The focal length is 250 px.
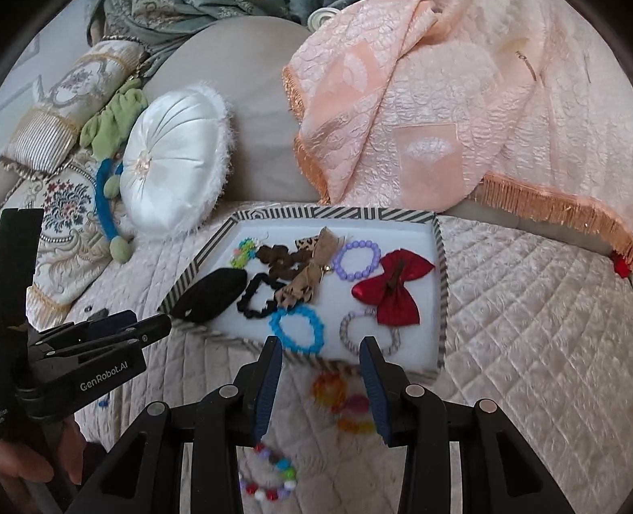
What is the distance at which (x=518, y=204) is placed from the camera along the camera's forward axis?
0.909 ft

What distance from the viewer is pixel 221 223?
497mm

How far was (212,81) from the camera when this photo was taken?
0.436 m

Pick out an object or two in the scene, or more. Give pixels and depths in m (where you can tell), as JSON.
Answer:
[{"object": "purple bracelet", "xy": [357, 261]}, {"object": "striped-rim white tray", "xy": [442, 277], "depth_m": 0.240}, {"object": "red bow", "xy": [395, 287], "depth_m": 0.251}, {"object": "blue bead bracelet", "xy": [296, 329]}, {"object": "orange-pink bead bracelet", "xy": [343, 398]}, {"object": "multicoloured bead bracelet", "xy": [268, 475]}]

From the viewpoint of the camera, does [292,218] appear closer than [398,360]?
No

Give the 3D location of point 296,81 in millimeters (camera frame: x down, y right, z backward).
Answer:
(-327, -36, -378)

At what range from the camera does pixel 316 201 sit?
51.1 cm

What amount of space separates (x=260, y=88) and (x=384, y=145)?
0.283 meters

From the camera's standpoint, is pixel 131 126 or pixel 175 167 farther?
pixel 131 126

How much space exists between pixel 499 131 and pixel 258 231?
1.342ft

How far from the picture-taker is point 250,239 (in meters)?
0.375

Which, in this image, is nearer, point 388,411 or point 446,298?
point 388,411

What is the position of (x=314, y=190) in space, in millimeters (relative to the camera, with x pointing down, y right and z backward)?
(-136, -5, -500)

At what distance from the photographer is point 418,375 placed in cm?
17.0

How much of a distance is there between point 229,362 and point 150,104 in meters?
0.609

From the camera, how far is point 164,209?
1.431 ft

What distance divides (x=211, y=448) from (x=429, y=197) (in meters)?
0.392

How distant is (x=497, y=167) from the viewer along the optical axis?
0.271 meters
